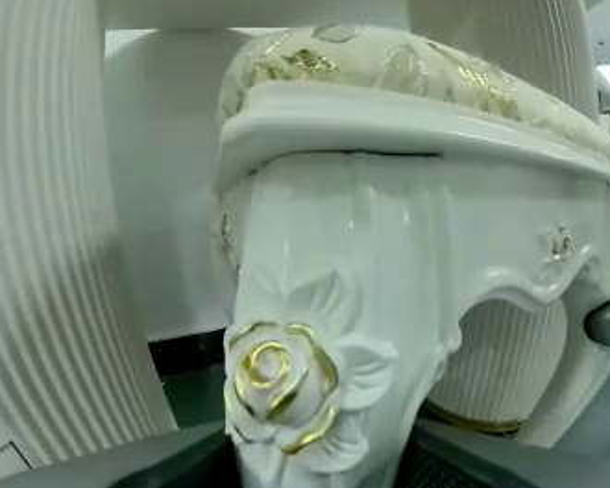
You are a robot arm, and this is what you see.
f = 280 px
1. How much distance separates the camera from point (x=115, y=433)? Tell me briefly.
Roughly 7.3 inches.
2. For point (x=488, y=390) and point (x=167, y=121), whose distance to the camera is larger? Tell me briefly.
point (x=167, y=121)
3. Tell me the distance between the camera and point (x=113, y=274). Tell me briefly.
Around 9.7 inches.
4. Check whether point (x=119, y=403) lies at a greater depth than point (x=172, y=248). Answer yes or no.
no
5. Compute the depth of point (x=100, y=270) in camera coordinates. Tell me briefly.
Roughly 8.8 inches.
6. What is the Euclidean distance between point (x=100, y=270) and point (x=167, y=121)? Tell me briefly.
approx 16.1 inches
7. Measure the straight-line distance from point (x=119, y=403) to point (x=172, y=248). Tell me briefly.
15.4 inches
